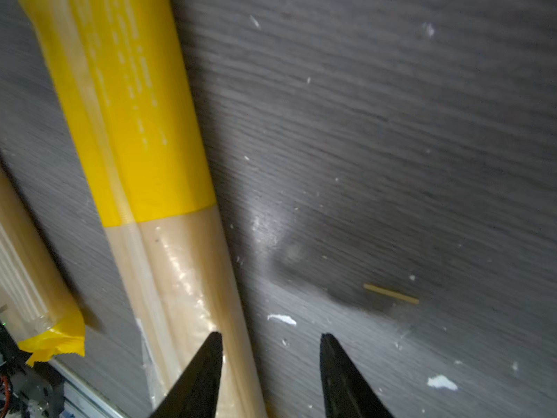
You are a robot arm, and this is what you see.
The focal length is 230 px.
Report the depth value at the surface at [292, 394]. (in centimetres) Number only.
13.5
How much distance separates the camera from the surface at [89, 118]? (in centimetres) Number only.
9.5
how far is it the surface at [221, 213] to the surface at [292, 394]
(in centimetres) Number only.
10.6
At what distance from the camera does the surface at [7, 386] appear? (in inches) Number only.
9.6
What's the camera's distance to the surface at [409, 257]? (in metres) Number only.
0.097
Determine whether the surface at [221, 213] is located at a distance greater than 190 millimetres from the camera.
no
